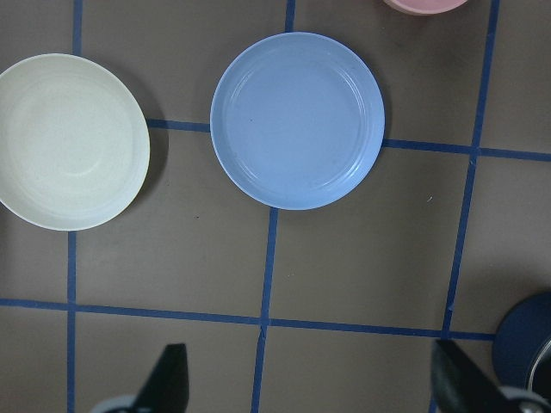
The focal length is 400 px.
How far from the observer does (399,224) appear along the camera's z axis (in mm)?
506

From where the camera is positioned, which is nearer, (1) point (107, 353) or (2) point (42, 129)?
(2) point (42, 129)

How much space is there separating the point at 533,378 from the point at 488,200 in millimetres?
209

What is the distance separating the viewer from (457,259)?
51.4 centimetres

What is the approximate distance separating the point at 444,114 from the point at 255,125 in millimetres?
230

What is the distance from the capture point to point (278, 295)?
51.6cm

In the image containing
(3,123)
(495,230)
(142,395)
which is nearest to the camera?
(142,395)

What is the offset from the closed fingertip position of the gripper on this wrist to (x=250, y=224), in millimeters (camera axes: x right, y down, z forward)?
(-46, -34, 342)

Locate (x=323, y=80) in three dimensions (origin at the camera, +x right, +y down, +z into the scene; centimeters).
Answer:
(5.4, -14.8, 47.1)

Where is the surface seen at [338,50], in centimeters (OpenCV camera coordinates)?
(7.0, -17.7, 45.4)

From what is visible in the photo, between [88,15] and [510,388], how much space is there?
2.203 feet

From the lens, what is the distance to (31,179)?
48.1 cm

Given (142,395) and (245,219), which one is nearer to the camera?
(142,395)

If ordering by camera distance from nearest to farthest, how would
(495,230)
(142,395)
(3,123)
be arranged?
(142,395) → (3,123) → (495,230)

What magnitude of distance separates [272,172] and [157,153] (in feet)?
0.463

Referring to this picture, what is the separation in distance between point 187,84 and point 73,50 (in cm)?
13.8

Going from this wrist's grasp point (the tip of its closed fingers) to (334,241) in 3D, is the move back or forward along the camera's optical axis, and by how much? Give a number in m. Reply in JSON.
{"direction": "forward", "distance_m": 0.347}

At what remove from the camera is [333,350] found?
52.8 cm

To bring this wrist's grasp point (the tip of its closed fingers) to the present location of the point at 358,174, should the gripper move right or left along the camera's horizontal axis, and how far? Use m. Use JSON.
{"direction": "right", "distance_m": 0.086}

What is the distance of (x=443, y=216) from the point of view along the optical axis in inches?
19.89

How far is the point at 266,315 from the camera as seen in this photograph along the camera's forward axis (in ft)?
1.706

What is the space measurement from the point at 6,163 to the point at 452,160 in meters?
0.540

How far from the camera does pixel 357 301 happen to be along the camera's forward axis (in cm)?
51.9

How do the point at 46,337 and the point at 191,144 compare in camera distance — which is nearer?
the point at 191,144

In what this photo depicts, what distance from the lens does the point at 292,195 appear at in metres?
0.490

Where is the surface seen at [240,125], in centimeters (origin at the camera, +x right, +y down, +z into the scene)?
(-4.4, -9.7, 47.6)

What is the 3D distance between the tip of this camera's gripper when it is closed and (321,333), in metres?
0.383
